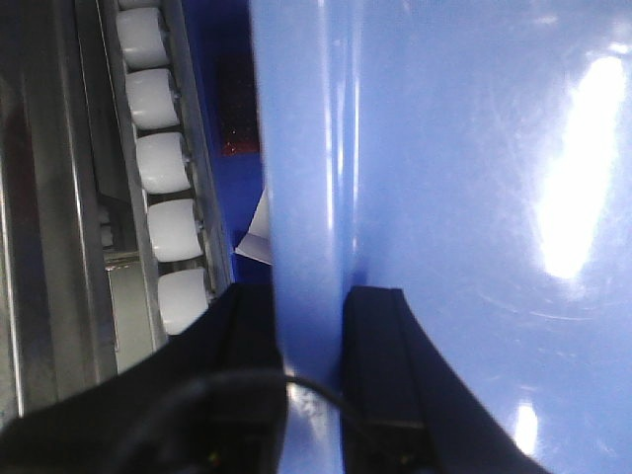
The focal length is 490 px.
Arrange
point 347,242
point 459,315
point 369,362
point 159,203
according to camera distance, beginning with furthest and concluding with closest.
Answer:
1. point 159,203
2. point 459,315
3. point 347,242
4. point 369,362

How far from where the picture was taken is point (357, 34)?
0.125 meters

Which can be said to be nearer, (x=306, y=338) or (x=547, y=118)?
(x=306, y=338)

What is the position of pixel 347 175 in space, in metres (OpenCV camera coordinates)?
(0.012, -0.011, 0.132)

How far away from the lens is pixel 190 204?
247mm

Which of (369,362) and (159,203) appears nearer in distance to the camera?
(369,362)

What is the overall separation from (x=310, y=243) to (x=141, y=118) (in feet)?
0.628

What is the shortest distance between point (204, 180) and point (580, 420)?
0.189 m

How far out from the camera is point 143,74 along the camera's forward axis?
0.255 metres

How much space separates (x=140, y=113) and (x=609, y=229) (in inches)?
8.39

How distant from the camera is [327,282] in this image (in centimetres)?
9.4

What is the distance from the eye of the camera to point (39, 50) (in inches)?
11.07

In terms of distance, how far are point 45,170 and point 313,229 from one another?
0.742 ft

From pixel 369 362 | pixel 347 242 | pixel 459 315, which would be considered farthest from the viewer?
pixel 459 315

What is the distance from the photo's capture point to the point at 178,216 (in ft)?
0.809

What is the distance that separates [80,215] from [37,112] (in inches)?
2.41

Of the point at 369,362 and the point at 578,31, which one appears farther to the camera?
the point at 578,31

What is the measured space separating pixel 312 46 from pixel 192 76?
0.636 feet

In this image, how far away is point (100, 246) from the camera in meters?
0.288

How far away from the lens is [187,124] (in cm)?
25.9

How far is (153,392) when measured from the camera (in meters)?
0.067

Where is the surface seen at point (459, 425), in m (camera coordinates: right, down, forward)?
(0.021, 0.029, 0.067)

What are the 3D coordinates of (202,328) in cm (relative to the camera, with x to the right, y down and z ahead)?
(-1.8, 2.0, 8.8)
